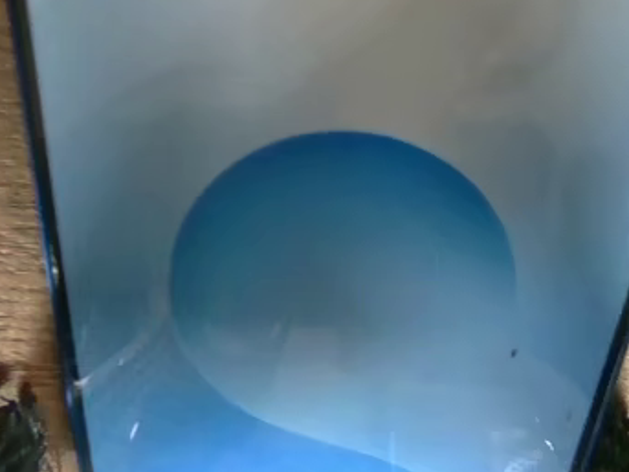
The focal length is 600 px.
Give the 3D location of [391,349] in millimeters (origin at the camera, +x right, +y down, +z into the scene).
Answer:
(11, 17, 87)

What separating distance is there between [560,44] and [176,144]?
0.048m

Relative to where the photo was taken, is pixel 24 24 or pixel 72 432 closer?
pixel 24 24

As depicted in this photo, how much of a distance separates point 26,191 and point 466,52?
0.062m

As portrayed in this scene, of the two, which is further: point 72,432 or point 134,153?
point 72,432

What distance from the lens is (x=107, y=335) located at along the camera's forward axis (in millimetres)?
87

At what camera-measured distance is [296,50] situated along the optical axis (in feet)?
0.231

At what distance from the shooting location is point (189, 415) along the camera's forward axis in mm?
92

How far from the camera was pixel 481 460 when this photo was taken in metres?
0.095

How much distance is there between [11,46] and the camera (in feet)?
0.250

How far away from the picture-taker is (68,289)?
0.277 ft

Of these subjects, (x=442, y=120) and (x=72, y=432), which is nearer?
(x=442, y=120)

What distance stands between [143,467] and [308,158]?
58 millimetres

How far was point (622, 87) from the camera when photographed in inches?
2.79

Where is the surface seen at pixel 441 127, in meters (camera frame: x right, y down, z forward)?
(0.016, -0.013, 0.074)

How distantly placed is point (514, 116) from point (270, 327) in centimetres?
4.3

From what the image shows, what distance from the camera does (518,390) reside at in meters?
0.090

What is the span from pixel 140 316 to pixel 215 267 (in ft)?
0.045

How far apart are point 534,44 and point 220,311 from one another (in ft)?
0.175

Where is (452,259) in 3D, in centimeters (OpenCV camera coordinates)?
(1.9, 0.3, 8.1)

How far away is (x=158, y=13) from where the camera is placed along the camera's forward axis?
0.227ft
